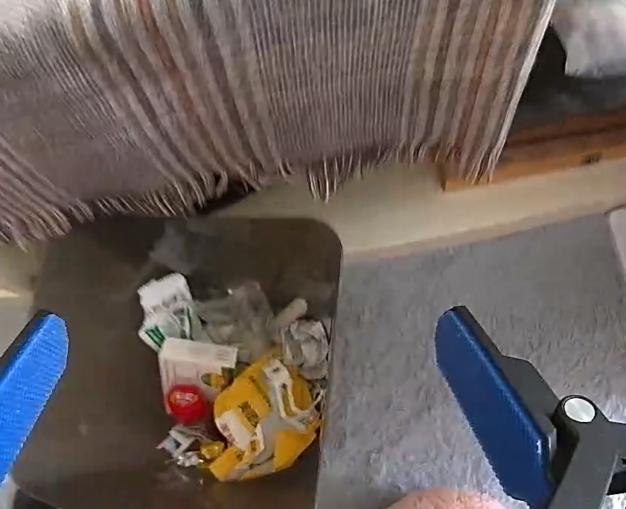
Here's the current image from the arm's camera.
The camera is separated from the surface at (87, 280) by 35 cm.
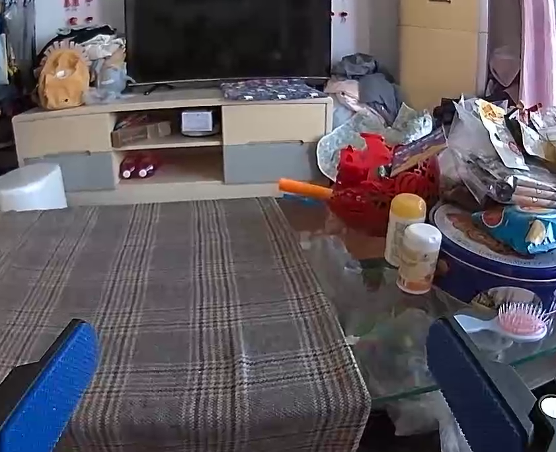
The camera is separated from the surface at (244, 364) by 40 cm.
